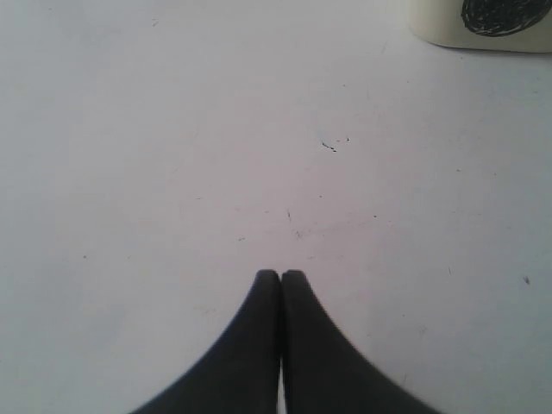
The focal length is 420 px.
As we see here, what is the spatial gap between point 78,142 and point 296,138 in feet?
0.546

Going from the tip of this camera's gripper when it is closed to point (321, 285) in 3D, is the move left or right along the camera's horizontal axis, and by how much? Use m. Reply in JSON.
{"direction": "right", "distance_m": 0.025}

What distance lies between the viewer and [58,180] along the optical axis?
30.1 cm

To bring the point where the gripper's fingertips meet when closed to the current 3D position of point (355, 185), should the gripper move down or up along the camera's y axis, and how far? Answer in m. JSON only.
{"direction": "up", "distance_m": 0.033}

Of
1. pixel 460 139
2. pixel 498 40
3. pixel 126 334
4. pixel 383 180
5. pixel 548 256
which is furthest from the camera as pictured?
pixel 498 40

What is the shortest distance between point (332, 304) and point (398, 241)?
59mm

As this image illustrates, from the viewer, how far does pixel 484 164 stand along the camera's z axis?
296 millimetres

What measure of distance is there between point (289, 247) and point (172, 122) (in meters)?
0.152

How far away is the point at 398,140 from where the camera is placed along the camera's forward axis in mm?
315

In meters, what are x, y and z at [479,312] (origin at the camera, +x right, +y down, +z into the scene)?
(0.107, 0.065, 0.225)

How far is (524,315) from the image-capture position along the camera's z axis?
0.223 m

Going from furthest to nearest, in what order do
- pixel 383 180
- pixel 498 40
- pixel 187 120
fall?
pixel 498 40 → pixel 187 120 → pixel 383 180

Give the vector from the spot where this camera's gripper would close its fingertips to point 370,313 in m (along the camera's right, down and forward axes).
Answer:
(0.049, 0.035, 0.106)

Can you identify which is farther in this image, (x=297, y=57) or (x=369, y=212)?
(x=297, y=57)

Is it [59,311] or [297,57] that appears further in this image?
[297,57]

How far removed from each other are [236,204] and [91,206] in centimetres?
9.7

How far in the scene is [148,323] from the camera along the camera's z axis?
0.227 m

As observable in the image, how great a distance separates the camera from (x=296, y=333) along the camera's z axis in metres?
0.083

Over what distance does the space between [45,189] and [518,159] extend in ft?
1.079

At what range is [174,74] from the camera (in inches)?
15.21

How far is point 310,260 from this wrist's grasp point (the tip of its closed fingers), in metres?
0.131

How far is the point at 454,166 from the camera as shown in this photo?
0.296m

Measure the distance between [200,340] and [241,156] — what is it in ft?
0.448

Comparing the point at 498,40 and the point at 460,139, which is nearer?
the point at 460,139

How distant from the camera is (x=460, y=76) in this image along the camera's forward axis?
0.364m

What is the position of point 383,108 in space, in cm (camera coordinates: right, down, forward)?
(8.7, -6.4, 34.1)

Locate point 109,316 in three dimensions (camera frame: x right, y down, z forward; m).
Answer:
(-0.089, 0.069, 0.231)
